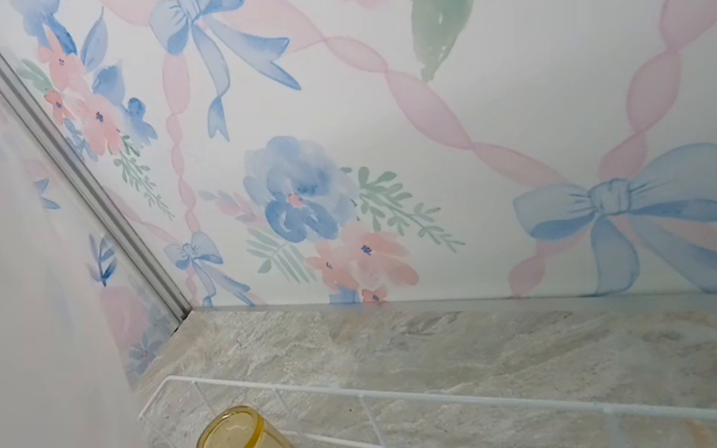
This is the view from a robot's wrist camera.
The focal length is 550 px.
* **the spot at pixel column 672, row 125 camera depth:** 463 mm
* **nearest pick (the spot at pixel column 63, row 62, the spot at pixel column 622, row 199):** The spot at pixel column 622, row 199
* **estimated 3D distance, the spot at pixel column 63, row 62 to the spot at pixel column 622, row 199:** 658 mm
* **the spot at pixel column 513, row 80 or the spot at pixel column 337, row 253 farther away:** The spot at pixel column 337, row 253
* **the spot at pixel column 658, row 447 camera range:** 407 mm
